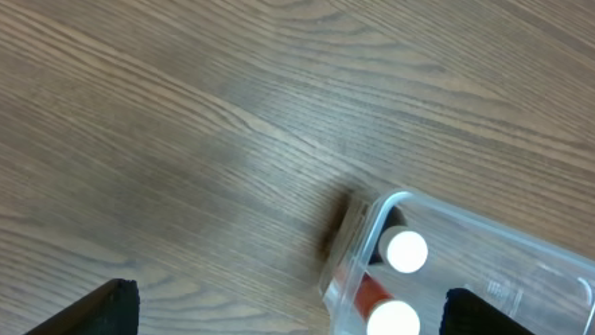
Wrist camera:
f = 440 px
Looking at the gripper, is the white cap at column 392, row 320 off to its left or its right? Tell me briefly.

Hmm, right.

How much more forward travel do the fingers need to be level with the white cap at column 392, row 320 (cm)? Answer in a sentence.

I'd say 13.1cm.

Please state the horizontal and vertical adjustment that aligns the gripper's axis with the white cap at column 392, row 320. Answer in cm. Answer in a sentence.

The gripper should go 6.7cm right and 14.9cm down.

